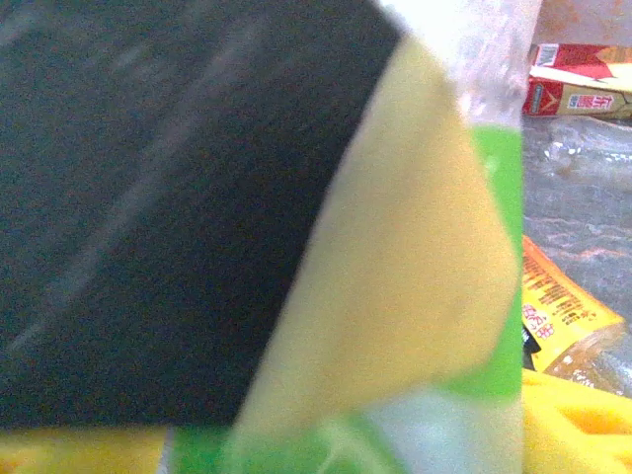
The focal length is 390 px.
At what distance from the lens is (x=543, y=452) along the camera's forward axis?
0.06 meters

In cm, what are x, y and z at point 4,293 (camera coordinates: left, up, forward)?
(2.7, -0.5, 3.2)

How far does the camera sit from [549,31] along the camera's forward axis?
1.756ft

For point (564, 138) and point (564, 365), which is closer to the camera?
point (564, 365)

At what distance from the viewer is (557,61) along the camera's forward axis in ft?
1.33

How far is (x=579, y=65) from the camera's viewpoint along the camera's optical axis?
1.295 ft

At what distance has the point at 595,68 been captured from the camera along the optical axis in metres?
0.39

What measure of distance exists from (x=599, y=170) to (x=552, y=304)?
0.21 meters

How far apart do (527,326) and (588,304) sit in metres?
0.04

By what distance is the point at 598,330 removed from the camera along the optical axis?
0.23 meters

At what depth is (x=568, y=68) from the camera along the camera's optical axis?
1.305 ft

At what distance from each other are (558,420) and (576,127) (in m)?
0.46

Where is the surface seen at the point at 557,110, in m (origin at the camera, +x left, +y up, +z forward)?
(-0.261, 0.136, 0.421)

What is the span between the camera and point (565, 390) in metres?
0.07

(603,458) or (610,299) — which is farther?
(610,299)

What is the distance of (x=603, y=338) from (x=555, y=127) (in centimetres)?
28.7

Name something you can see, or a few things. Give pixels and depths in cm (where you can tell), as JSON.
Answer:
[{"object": "green-labelled bottle", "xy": [508, 170]}, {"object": "orange label", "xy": [553, 306], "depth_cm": 24.7}, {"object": "red-and-white label", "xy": [578, 90], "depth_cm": 39.6}]

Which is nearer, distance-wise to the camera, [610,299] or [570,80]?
[610,299]
